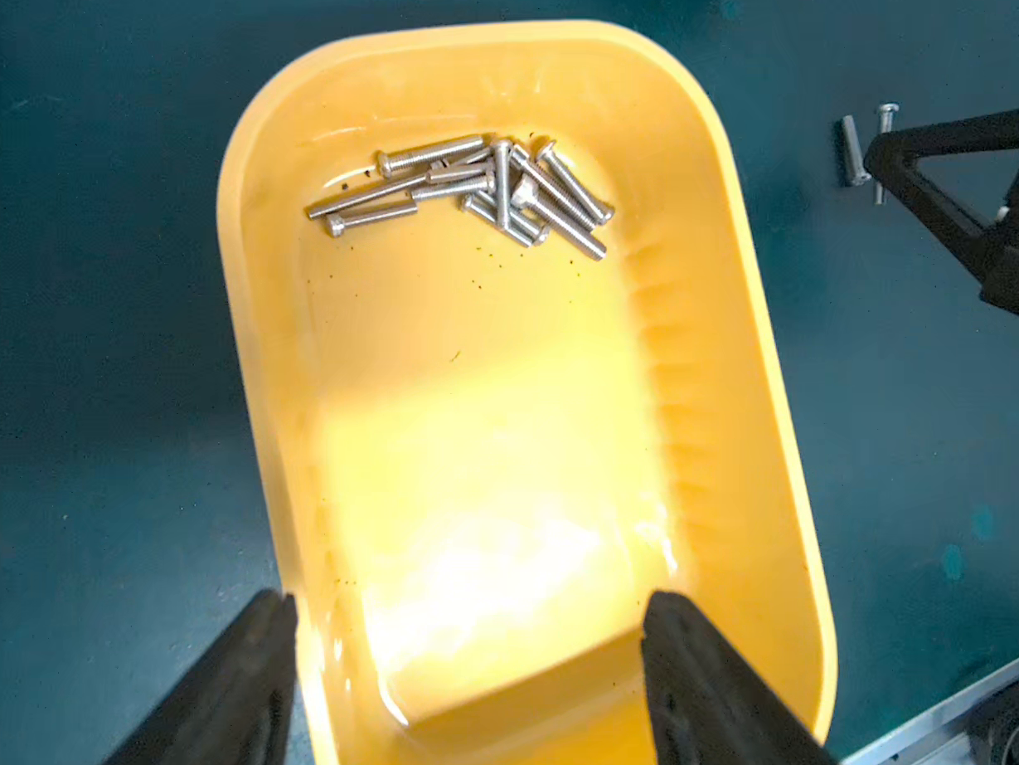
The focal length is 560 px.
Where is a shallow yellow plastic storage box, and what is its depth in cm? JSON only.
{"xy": [526, 438], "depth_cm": 22.3}
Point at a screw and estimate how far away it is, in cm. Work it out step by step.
Position in the image: (339, 224)
Edge pixels: (328, 226), (416, 212)
Size in pixels = √((416 − 328)² + (226 − 212)²) = 89 px
Real size ≈ 3.4 cm
Distance = focal length × real size / size in pixels = 560 × 3.4 / 89 = 21.4 cm
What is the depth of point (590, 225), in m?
0.231
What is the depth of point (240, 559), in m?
0.195
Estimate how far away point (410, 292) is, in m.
0.215
